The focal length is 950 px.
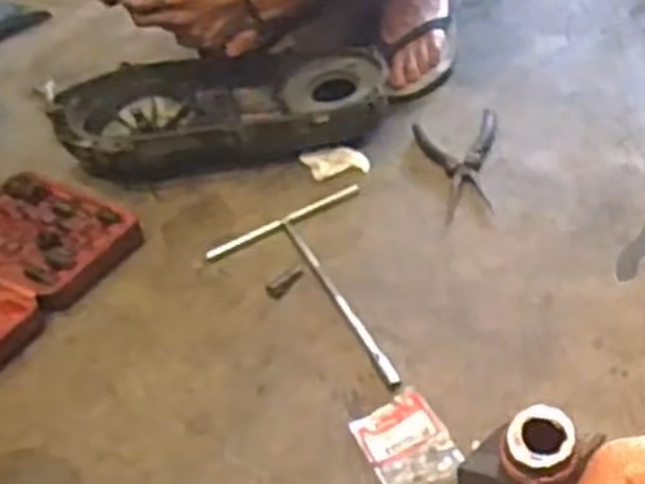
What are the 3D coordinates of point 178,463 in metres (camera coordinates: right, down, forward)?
(-0.136, 0.224, 1.004)

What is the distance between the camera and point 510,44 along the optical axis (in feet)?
4.562

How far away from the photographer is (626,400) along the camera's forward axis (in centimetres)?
90.1

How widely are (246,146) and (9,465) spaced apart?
18.83 inches

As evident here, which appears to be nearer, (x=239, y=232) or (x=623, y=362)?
(x=623, y=362)

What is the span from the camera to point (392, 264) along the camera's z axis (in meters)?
1.111

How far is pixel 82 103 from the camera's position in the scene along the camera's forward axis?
136.0 cm

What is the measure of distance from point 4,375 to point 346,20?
29.69 inches

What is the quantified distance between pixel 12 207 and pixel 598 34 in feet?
2.721

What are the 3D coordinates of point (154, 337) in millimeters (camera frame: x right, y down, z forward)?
(-178, 109, 1133)

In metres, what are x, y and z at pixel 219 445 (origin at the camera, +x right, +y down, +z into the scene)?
(-0.098, 0.208, 1.008)

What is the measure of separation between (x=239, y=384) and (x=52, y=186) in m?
0.432

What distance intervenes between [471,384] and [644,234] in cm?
28.1

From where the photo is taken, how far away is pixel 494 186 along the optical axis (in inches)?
46.00

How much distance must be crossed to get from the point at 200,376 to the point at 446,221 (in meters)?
0.330

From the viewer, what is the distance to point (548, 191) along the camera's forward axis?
1144mm

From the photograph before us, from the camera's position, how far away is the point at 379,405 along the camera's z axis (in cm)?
96.8

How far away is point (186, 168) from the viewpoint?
1.357m

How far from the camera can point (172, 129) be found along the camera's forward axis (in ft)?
4.542
